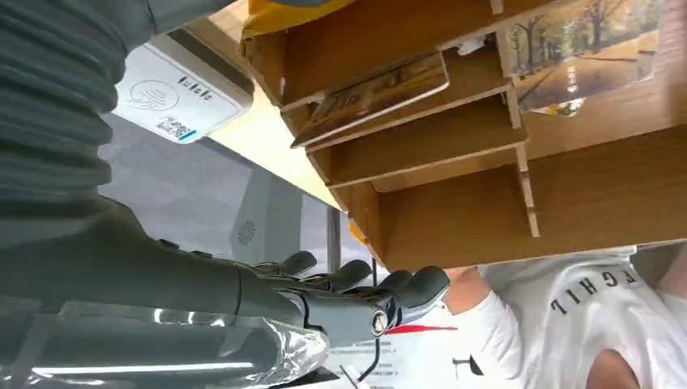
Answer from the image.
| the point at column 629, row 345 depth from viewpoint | 0.669 m |
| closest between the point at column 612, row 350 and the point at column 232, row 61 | the point at column 232, row 61 |
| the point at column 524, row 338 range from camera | 0.693 m |
